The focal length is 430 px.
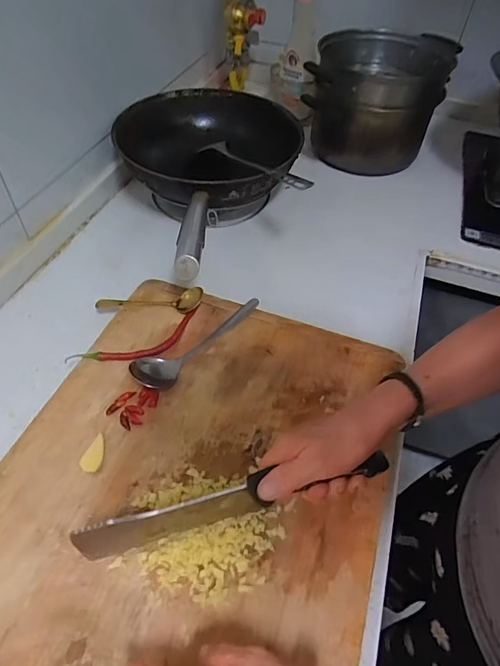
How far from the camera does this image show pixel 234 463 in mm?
471

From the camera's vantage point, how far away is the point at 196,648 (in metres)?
0.370

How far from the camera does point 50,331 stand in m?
0.609

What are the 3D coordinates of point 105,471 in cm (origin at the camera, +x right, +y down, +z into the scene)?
(-15.5, 14.9, 46.0)

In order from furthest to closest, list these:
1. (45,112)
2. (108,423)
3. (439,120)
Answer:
(45,112) > (439,120) > (108,423)

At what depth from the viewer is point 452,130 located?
0.977 m

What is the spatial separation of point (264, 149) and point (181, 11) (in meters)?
0.324

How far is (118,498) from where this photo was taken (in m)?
0.446

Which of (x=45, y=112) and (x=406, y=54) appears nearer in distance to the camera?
(x=406, y=54)

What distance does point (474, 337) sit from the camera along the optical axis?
37.5 cm

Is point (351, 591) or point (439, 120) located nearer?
point (351, 591)

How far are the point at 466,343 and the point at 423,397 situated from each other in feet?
0.217

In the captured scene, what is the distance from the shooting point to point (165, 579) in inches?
15.72

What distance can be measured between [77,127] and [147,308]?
31.51 inches

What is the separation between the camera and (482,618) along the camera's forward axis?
0.363 m

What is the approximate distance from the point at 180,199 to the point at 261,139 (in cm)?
32.4

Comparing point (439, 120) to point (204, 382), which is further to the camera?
point (439, 120)

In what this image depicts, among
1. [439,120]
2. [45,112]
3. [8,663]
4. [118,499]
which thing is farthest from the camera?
[45,112]

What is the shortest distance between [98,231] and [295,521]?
560 millimetres

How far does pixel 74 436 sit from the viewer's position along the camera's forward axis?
48.1 centimetres

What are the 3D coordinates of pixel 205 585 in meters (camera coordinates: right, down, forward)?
(-0.041, 0.234, 0.396)

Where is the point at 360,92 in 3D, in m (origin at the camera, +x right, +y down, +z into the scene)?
(0.191, -0.416, 0.741)

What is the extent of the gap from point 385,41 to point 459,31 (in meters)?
0.361
